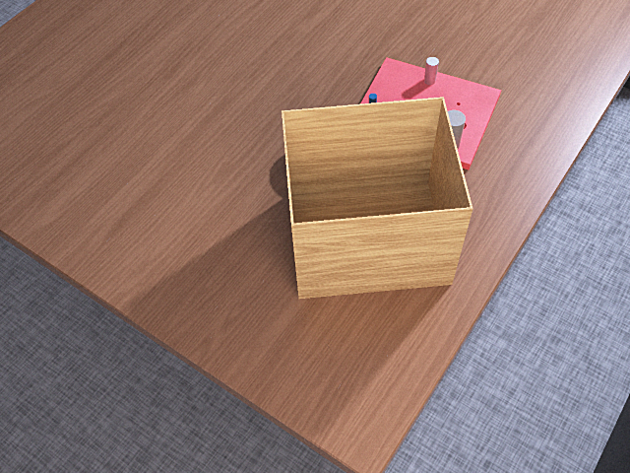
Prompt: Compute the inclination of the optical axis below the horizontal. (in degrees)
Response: 57

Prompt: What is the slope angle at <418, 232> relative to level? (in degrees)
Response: 90

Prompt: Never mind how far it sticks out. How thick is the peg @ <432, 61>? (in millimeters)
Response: 19

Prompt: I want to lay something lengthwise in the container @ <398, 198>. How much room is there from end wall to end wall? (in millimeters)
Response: 201

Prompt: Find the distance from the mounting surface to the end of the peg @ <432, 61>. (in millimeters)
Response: 42

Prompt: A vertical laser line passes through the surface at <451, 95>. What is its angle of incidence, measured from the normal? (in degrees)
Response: 0

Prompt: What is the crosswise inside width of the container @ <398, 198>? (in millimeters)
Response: 170

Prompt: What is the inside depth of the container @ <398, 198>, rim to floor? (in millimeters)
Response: 172

